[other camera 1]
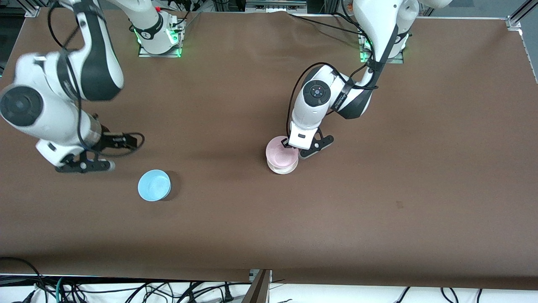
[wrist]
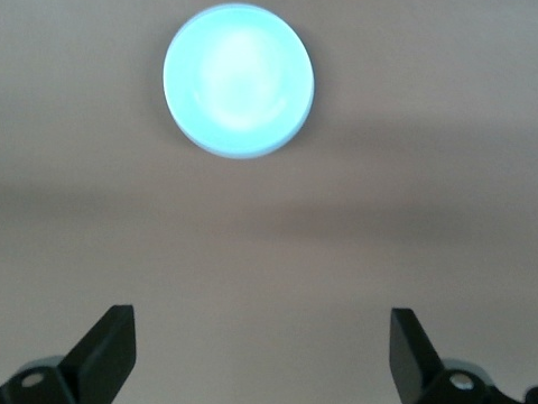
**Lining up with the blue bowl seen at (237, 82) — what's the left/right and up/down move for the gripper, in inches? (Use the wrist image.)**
1.5 inches to the left; 4.0 inches up

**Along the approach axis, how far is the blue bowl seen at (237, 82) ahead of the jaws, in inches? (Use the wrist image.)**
9.3 inches

